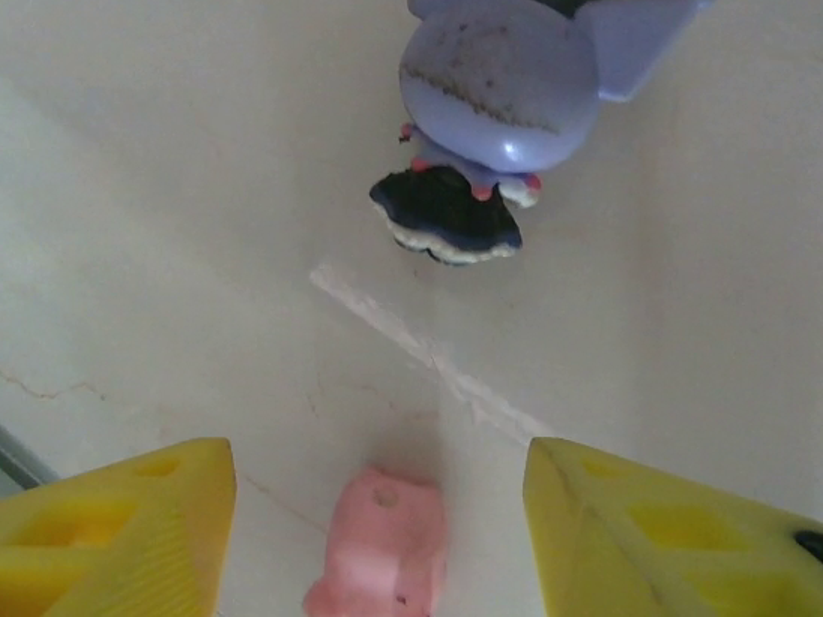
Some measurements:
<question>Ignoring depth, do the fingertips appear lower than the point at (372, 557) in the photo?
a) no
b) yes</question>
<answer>a</answer>
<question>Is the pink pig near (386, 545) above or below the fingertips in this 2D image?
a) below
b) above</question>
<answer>a</answer>
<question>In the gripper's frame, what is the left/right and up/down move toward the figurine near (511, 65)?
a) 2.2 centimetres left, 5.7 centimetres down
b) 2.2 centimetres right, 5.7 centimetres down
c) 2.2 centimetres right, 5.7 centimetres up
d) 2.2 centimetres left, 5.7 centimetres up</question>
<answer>c</answer>
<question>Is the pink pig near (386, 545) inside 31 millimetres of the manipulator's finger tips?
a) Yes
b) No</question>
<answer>b</answer>
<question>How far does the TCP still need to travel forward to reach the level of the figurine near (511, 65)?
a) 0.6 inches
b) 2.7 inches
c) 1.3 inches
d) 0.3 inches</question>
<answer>c</answer>
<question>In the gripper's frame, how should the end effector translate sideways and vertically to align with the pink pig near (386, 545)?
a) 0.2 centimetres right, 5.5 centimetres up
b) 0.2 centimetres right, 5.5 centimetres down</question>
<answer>b</answer>
